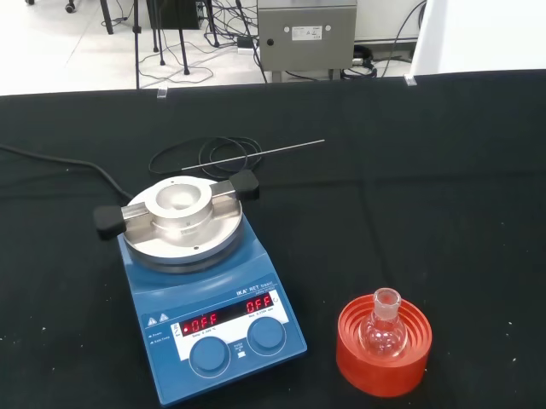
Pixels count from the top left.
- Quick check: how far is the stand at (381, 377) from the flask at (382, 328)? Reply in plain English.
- Straight-line distance, the stand at (381, 377) to the flask at (382, 328): 4.7 cm.
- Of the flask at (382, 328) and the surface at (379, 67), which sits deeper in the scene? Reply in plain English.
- Between the flask at (382, 328) and the surface at (379, 67), the object deeper in the scene is the surface at (379, 67).
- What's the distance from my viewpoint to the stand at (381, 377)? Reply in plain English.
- The stand at (381, 377) lies at roughly 51.4 cm from the camera.
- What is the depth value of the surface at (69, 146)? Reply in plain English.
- The surface at (69, 146) has a depth from the camera of 89.7 cm.
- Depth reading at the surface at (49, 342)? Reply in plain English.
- The camera is separated from the surface at (49, 342) by 59.3 cm.
